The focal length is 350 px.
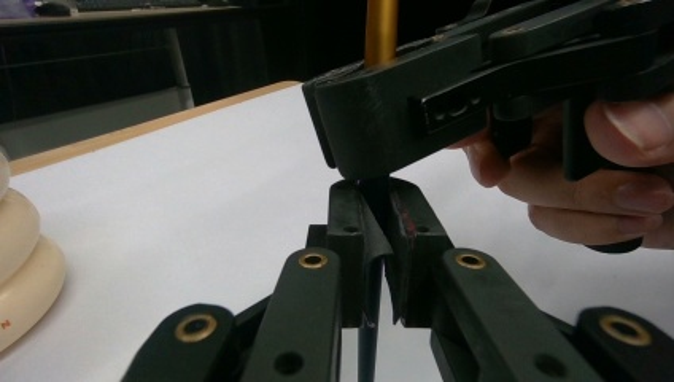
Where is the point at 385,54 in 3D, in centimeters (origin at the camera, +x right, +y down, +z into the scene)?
(1.2, -3.3, 8.4)

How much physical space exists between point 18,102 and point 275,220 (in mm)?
1595

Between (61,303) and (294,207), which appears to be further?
(294,207)

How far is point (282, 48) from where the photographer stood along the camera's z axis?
1.43 m

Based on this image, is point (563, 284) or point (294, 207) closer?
point (563, 284)

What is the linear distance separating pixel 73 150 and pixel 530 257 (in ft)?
1.66

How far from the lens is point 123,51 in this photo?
1.49 meters

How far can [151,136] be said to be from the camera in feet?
1.35

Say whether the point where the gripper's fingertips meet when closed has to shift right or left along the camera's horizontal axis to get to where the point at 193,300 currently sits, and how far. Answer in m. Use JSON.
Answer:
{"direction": "left", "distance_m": 0.095}

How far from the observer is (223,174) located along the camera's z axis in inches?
13.00

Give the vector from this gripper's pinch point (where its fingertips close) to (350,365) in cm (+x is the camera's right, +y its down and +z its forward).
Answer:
(-0.4, 7.8, 5.5)

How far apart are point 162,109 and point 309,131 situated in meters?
1.53

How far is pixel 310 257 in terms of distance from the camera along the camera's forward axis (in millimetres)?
74

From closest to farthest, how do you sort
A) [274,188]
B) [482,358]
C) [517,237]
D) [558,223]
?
[482,358] → [558,223] → [517,237] → [274,188]

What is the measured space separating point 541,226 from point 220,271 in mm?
184

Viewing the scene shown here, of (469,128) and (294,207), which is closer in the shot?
(469,128)

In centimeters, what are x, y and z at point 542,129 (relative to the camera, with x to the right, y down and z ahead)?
(9.0, -2.6, 14.8)

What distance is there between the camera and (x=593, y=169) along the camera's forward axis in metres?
0.12

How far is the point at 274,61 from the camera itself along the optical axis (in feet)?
4.75

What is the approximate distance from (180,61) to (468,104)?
1.77m

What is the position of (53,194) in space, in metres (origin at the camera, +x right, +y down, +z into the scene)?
(-0.249, 0.004, 0.301)

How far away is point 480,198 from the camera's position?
0.974ft

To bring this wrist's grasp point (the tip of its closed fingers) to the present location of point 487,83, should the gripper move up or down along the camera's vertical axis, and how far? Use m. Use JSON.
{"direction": "up", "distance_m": 0.037}

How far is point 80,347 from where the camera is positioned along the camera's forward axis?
0.577 feet

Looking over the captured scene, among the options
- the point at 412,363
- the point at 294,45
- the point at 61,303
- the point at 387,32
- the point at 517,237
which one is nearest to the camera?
the point at 387,32

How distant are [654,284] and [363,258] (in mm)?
240

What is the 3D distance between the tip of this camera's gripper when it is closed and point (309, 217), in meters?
0.16
